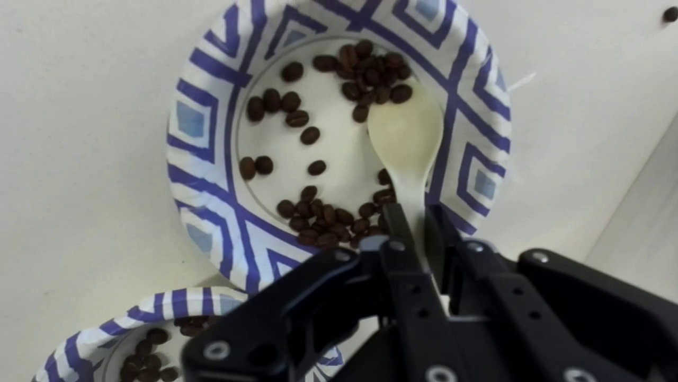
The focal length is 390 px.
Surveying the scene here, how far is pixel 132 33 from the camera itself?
0.161 m

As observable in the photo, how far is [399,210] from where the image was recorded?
6.30 inches

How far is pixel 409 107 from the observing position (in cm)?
19.6

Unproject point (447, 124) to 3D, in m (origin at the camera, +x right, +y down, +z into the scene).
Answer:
(0.054, -0.034, 0.199)

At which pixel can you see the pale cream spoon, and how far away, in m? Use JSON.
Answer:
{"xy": [406, 132], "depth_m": 0.193}

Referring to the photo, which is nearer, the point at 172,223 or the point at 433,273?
the point at 433,273

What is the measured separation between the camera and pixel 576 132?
24.1 cm

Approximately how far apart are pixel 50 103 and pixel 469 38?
180mm

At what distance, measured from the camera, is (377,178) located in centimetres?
21.0

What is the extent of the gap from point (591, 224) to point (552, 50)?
129 millimetres

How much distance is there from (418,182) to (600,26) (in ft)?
0.480

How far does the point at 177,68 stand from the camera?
17.0 centimetres

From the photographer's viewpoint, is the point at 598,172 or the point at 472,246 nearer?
the point at 472,246

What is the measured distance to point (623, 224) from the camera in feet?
0.900

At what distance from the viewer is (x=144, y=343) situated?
20.6 cm

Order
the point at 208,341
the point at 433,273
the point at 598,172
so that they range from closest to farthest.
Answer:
the point at 208,341
the point at 433,273
the point at 598,172

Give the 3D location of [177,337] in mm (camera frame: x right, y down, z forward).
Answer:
(-90, 79, 212)

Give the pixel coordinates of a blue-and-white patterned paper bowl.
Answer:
[201, 128]

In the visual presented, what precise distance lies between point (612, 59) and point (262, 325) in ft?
0.821
